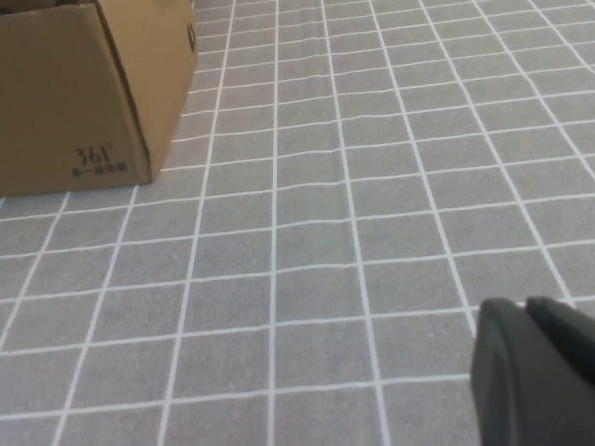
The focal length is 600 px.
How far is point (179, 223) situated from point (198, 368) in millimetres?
116

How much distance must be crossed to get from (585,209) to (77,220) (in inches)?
12.14

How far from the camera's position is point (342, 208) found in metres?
0.369

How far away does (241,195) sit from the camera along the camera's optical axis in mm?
391

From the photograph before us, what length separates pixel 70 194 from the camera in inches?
16.37

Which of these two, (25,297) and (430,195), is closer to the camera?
(25,297)

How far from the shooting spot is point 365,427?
0.829ft

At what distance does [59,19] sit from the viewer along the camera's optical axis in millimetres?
339

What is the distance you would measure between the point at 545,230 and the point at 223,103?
27.2 cm

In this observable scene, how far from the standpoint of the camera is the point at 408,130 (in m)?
0.429

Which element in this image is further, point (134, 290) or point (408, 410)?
point (134, 290)

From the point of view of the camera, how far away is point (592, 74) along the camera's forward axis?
461 millimetres

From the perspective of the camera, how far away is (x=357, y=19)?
596 mm

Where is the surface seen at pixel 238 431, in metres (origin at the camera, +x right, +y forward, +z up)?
(-0.025, 0.258, -0.089)

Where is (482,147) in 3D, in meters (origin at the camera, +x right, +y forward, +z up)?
(0.122, 0.403, 0.050)

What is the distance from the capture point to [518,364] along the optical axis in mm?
89

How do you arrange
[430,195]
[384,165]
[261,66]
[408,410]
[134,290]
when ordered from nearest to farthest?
[408,410] → [134,290] → [430,195] → [384,165] → [261,66]

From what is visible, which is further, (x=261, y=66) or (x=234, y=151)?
(x=261, y=66)

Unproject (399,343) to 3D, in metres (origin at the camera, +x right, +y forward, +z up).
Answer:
(0.048, 0.284, -0.057)

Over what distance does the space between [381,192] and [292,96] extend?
0.150m

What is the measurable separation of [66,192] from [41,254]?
0.212ft

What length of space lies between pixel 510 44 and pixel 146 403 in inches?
16.40

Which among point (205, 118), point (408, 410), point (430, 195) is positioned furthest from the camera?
point (205, 118)
